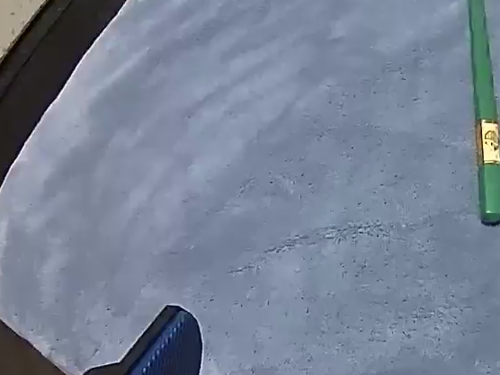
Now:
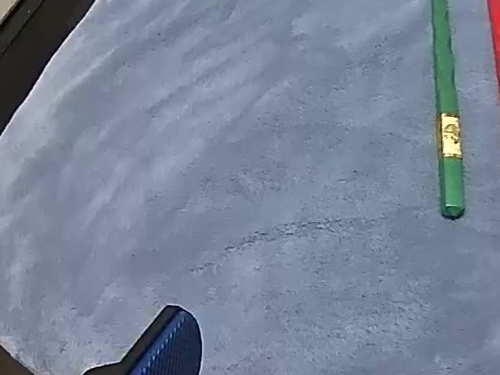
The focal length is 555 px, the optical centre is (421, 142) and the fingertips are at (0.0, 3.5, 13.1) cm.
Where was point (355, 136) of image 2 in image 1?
[394, 140]
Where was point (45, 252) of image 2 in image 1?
[79, 251]
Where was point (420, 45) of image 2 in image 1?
[458, 50]
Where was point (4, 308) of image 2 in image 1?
[36, 306]
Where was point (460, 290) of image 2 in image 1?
out of view
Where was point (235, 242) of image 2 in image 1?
[275, 245]
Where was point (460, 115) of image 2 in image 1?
out of view
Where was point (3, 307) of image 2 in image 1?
[35, 305]
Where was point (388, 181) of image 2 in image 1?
[428, 185]
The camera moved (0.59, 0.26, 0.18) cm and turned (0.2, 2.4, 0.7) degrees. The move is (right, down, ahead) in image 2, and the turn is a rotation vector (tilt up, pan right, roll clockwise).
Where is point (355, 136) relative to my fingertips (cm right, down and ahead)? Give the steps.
In image 1: (394, 140)
Lens distortion: small
With the camera's turn undone = (394, 140) rotated by (-0.2, -2.4, -0.7) degrees = (371, 142)
Shift in x = 371 − 355 = 16 px
Pixels from centre = 371 − 421 = -50 px
Depth = (focal length × move right − pixels from centre × move ahead) ÷ shift = (555 × 0.59 − (-50) × 0.18) ÷ 16 = (327.45 − (-9)) ÷ 16 = 336.45 ÷ 16 = 21.0 cm
Right of the camera = (x − centre x) × depth ÷ focal length = (355 − 421) × 21.0 ÷ 555 = -2.5 cm
Down from the camera = (y − centre y) × depth ÷ focal length = (136 − 142) × 21.0 ÷ 555 = -0.2 cm
From the fingertips = (right, down, depth) − fingertips = (-2.5, -0.2, 21.0) − (0.0, 3.5, 13.1) = (-2.5, -3.7, 7.9) cm
If I closed now, would that point be between the fingertips? no
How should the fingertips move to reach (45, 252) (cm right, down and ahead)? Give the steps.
In image 1: (79, 251)
Lens distortion: too large to triangulate
Estimated depth ≈ 19.0 cm
Right of the camera ≈ -15.7 cm
Down from the camera ≈ 4.6 cm
From the fingertips = (right, down, depth) − fingertips = (-15.7, 4.6, 19.0) − (0.0, 3.5, 13.1) = (-15.7, 1.1, 5.9) cm
If I closed now, would that point be between the fingertips? no
